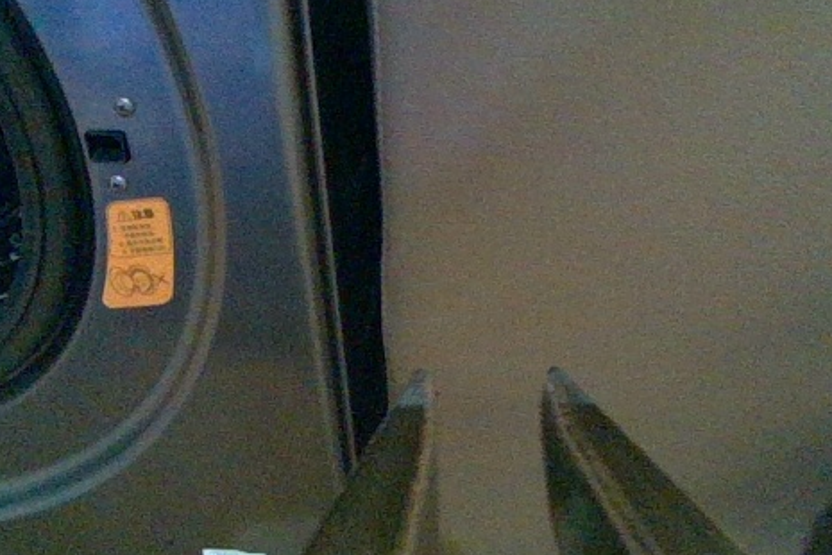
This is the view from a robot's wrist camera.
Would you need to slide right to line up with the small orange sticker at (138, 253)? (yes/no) No.
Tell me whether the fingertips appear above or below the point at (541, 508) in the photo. Above.
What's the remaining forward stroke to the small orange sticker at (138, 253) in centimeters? 21.7 cm.
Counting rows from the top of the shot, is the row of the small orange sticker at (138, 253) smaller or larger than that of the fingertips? Smaller.
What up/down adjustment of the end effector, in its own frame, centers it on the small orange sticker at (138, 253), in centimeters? 11.5 cm down.
